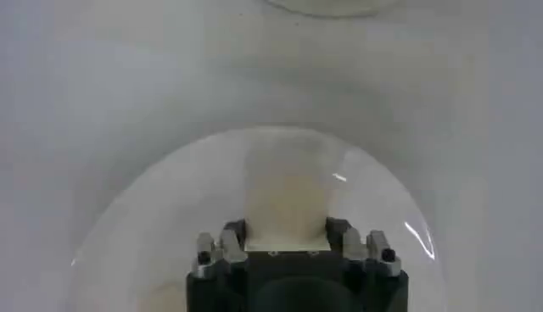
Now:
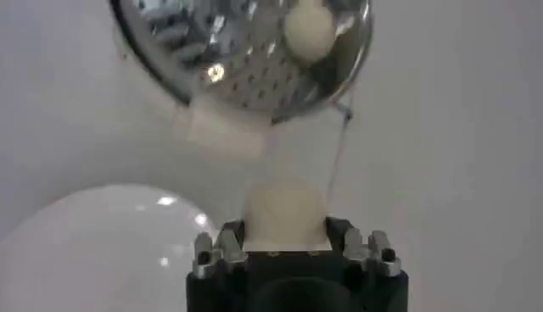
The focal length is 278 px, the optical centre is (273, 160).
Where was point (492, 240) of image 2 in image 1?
out of view
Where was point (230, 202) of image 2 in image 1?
[405, 134]
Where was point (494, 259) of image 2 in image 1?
out of view
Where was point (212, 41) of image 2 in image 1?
out of view
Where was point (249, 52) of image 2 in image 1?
out of view
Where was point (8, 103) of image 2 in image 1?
[36, 39]
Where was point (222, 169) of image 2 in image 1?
[380, 81]
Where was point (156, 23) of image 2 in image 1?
out of view
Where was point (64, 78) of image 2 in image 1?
out of view
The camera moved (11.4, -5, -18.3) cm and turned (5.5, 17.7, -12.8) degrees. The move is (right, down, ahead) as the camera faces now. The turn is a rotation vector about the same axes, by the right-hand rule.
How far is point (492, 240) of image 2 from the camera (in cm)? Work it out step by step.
Same point in image 1: out of view, so can't triangulate
Depth by eye ~ 85.8 cm
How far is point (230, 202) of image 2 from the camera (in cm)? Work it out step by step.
Same point in image 1: (405, 134)
Lens distortion: small
With the camera's turn undone = (405, 134) rotated by (-5.5, -17.7, 12.8) degrees = (310, 180)
Shift in x = 310 - 230 = 80 px
Pixels from centre = 310 - 273 = 37 px
Depth = (focal length * move right - pixels from centre * move ahead) / shift = (278 * 11.4 - 37 * (-18.3)) / 80 = (3169.2 - (-677.1)) / 80 = 3846.3 / 80 = 48.1 cm
